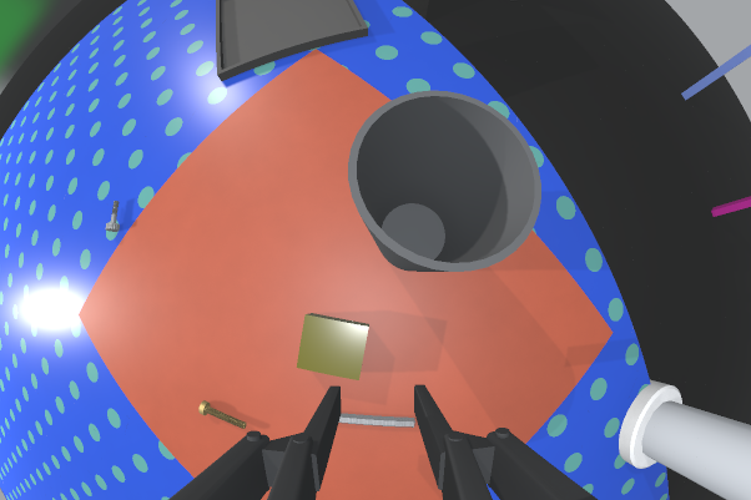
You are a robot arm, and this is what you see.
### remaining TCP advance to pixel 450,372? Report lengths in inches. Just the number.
2.6

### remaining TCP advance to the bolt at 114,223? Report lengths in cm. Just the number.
6.1

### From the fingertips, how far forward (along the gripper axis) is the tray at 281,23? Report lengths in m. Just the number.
0.081

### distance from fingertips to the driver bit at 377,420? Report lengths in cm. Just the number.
7.0

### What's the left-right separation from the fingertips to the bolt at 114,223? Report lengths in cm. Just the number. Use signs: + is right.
-23.7

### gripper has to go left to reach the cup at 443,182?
no

